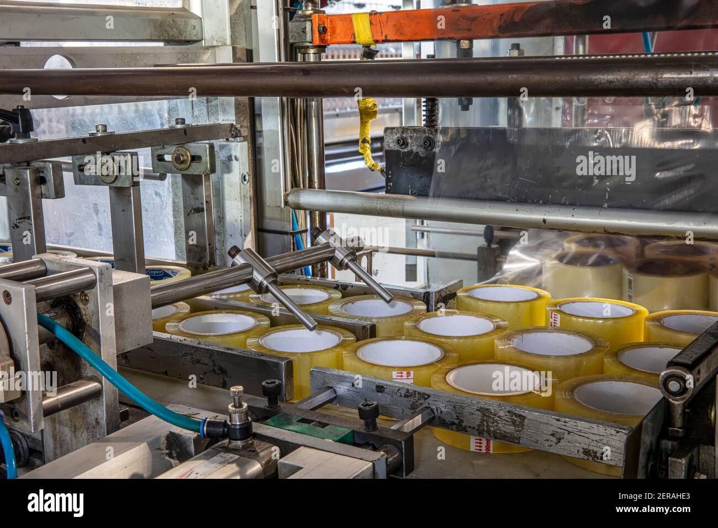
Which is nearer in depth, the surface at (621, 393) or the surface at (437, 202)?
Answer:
Pretty sure it's the surface at (621, 393).
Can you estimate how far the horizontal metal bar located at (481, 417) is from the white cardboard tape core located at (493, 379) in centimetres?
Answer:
Just about 12.6 cm.
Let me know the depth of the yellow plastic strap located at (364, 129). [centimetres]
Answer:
Estimated at 142.2 cm.
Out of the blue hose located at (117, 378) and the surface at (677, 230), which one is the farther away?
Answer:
The surface at (677, 230), by depth.
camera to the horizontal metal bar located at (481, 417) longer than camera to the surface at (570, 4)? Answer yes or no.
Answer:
No.
